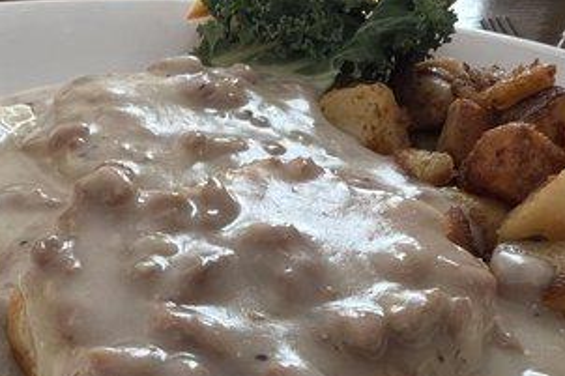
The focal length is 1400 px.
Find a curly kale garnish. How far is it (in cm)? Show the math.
Position in the image: (330, 17)
Edge pixels: (199, 30), (453, 2)
Size in the image = sqrt((453 - 199)^2 + (30 - 2)^2) = 256 px
True size: about 9.1 cm
Depth = focal length * true size / size in the image = 1400 * 9.1 / 256 = 49.8 cm
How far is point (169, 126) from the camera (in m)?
0.435
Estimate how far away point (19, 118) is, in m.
0.464
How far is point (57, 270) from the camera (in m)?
0.360
